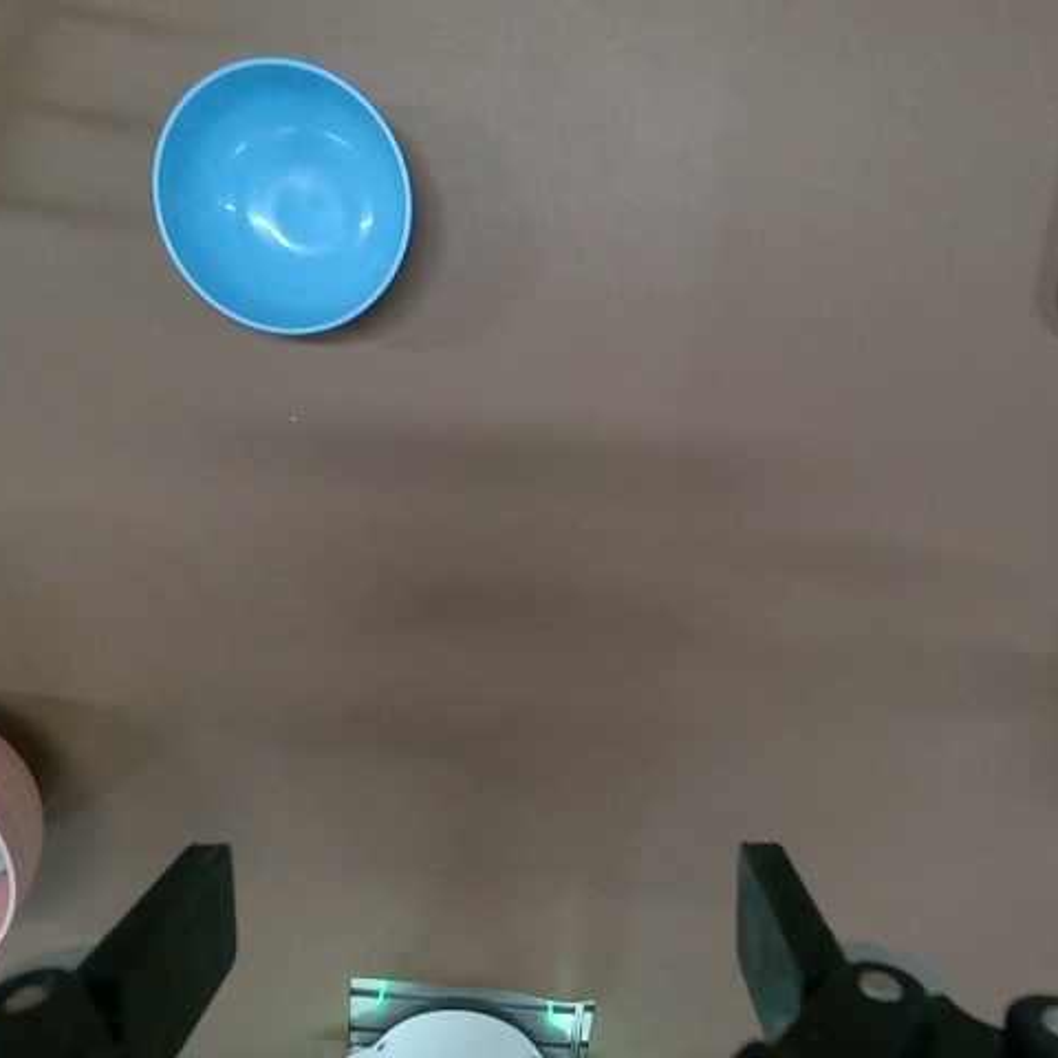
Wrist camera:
Measure the width of the blue bowl from the image. (in inches) -> 5.2
Say the depth of the blue bowl. (in inches) -> 18.8
